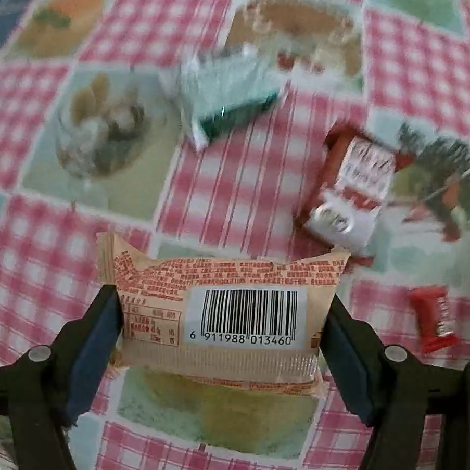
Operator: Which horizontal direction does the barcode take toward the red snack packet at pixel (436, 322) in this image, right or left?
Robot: Right.
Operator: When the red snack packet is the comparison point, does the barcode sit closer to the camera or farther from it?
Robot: Closer.
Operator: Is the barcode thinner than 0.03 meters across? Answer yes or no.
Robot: Yes.
